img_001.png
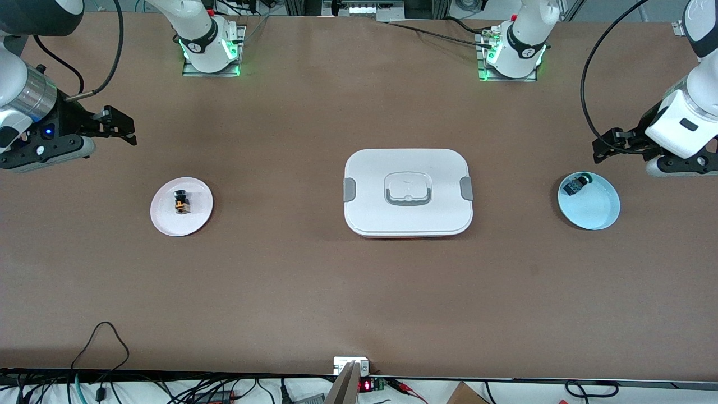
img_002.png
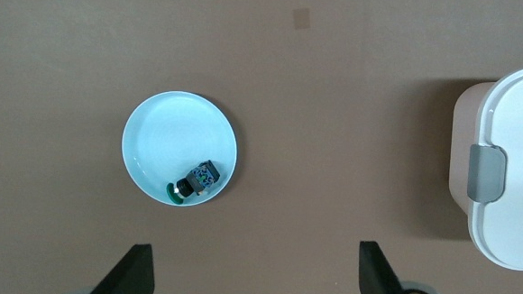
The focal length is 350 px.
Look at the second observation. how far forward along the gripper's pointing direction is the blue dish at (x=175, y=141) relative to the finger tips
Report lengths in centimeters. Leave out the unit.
40.0
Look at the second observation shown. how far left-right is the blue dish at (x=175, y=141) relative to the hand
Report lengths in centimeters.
left 16.0
